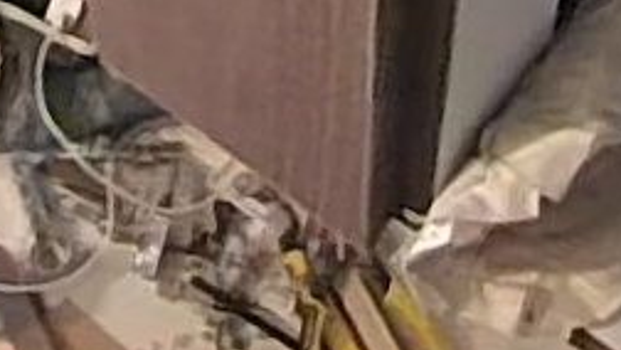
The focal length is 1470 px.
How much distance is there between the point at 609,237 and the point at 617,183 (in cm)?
2.6

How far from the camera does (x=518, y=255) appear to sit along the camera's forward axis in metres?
0.606

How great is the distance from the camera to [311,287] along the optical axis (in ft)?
4.056

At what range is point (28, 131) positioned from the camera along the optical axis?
4.338 feet

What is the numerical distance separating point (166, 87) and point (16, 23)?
69.0 centimetres

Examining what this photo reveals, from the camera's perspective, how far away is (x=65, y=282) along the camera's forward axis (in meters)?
1.281

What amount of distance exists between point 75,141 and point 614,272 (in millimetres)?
779

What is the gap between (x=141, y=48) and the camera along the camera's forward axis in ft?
2.102

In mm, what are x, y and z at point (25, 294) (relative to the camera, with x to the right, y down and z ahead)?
(-249, 104, 1279)

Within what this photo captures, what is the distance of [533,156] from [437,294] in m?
0.076

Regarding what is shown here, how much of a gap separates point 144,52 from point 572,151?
197 mm

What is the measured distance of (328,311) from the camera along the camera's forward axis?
1229 mm

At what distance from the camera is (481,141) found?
1.916 ft

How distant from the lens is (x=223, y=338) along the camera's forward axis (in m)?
1.256

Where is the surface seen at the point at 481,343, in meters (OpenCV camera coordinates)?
(0.143, 0.141, 1.237)

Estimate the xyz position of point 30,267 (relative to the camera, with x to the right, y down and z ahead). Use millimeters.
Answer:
(-247, 82, 1292)

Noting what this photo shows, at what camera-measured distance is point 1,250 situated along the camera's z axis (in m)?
1.300

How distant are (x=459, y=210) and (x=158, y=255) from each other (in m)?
0.746
